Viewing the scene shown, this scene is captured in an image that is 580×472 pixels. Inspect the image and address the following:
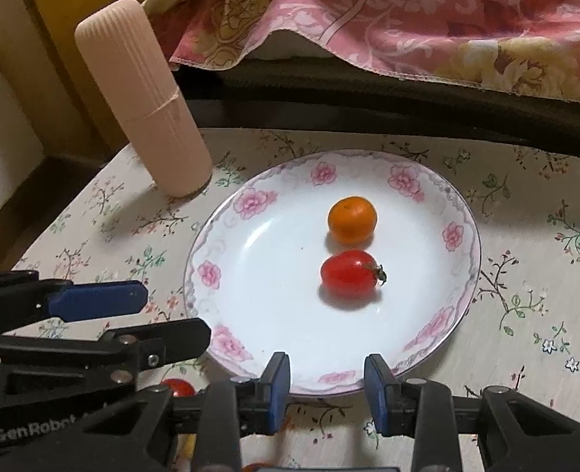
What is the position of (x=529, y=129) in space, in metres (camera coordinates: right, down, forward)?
(0.162, -0.078, 0.216)

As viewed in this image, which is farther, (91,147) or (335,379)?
(91,147)

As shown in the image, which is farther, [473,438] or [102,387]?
[473,438]

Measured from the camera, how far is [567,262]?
0.657 feet

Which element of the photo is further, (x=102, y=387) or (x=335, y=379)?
(x=335, y=379)

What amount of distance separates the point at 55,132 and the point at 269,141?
30.60 inches

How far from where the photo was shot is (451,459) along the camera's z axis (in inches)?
2.17

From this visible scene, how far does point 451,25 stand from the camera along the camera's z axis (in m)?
0.203

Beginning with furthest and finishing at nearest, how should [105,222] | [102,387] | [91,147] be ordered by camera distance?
[91,147]
[105,222]
[102,387]

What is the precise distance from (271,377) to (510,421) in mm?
70

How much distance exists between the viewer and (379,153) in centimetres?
26.6

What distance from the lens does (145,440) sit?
6.2cm

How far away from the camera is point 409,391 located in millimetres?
95

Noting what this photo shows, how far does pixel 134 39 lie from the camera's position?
238 millimetres

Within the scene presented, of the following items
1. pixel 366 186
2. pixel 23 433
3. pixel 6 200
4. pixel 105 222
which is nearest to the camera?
pixel 23 433

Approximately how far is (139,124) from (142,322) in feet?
0.517

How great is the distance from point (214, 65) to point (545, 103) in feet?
0.870

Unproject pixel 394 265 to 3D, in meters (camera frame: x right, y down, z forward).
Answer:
(0.066, 0.018, 0.232)

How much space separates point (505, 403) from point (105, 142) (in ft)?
2.652

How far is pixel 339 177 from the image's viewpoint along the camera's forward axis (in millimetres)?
281

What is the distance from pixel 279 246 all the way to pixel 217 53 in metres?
0.182

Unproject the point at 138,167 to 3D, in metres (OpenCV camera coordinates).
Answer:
(-0.178, -0.083, 0.415)

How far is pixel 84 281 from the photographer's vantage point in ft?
1.028
